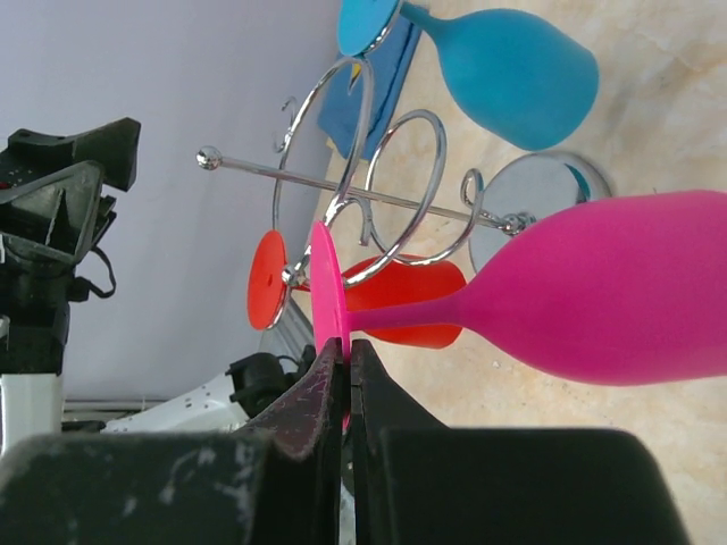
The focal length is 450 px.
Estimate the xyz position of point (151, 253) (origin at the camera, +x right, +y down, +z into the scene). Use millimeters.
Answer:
(-387, -41, 809)

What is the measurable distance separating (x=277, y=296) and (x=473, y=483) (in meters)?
0.28

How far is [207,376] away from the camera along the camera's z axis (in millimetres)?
968

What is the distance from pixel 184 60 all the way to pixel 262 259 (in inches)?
20.97

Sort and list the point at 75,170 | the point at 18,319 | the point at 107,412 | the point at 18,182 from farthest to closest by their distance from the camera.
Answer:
the point at 107,412 → the point at 18,319 → the point at 18,182 → the point at 75,170

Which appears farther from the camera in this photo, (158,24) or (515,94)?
(158,24)

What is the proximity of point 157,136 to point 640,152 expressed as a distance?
2.287 feet

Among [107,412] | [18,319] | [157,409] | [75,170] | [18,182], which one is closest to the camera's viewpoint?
[75,170]

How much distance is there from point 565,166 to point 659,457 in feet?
0.78

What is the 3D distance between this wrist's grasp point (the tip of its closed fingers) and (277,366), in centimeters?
53.5

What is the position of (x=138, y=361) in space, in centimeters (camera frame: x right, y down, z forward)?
(-44.8, 17.0, 87.9)

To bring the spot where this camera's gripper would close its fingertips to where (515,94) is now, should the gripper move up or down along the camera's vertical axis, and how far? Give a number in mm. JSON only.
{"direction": "up", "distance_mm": 138}

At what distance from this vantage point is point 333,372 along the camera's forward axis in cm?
10.4

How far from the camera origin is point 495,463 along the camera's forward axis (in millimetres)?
32

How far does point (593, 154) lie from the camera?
1.253ft

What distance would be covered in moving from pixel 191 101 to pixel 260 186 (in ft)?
0.62

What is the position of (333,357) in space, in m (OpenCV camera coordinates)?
(-0.008, 0.021, 0.114)

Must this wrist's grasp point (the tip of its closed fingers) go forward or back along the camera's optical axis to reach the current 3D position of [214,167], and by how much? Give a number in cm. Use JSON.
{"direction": "forward", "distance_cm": 10.8}

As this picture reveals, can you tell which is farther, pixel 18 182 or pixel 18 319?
pixel 18 319

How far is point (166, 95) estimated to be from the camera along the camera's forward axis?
2.363ft

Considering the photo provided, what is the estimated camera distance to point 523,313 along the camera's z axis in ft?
0.52

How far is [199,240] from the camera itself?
84.0cm

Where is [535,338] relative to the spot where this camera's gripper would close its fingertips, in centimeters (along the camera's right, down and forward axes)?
(6.5, 0.2, 0.8)

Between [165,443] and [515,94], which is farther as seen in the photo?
[515,94]

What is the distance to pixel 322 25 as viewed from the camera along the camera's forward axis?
78.3cm

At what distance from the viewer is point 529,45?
0.906 feet

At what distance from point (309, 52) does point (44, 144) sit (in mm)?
537
